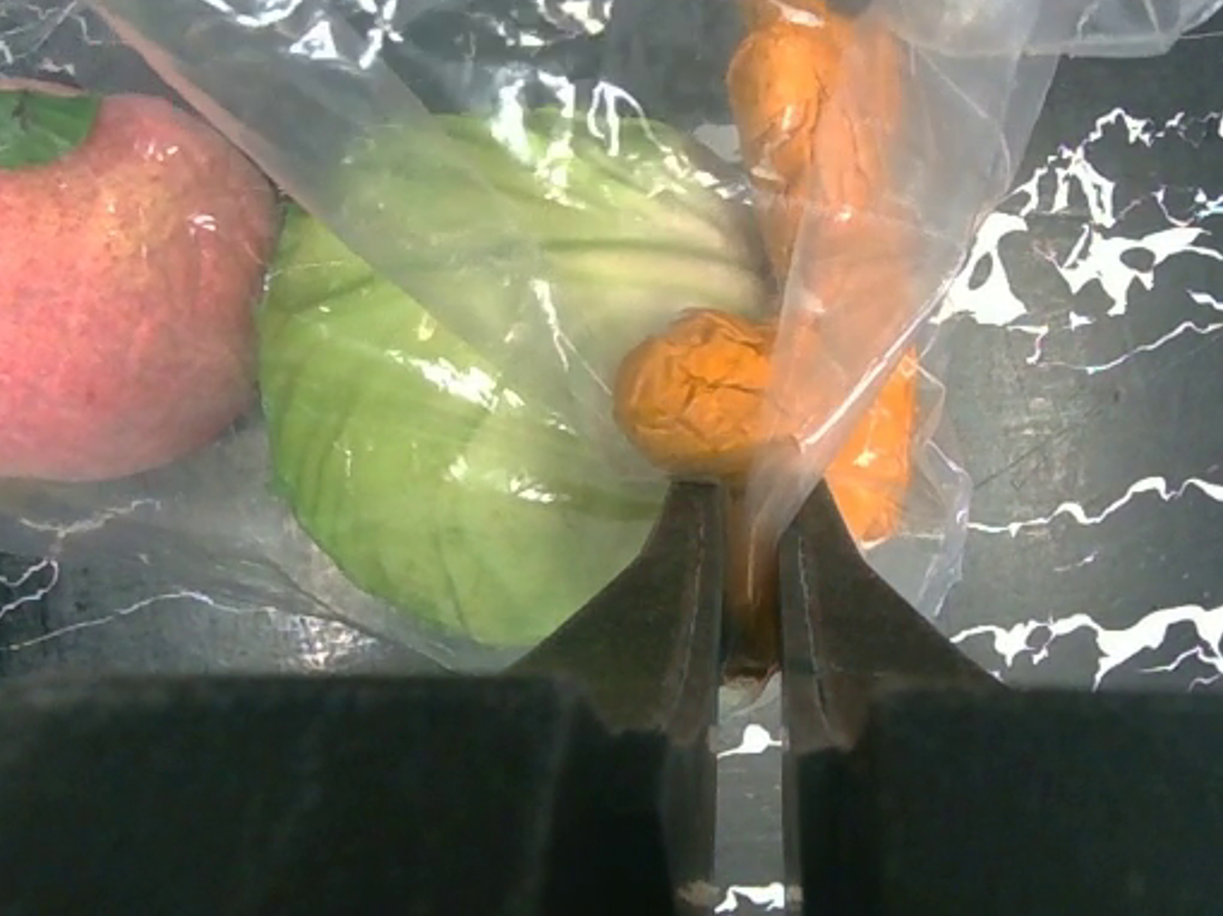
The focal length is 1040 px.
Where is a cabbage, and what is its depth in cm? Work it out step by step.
Location: (466, 502)
Opposite edges: (360, 586), (591, 135)
Span in pixels = √((591 - 360)² + (586 - 135)²) = 507 px
Real span ≈ 7.8 cm
Distance from the camera = focal length · real span / span in pixels = 1040 · 7.8 / 507 = 16.0 cm
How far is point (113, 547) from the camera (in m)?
0.22
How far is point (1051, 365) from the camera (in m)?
0.26
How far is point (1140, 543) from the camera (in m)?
0.27
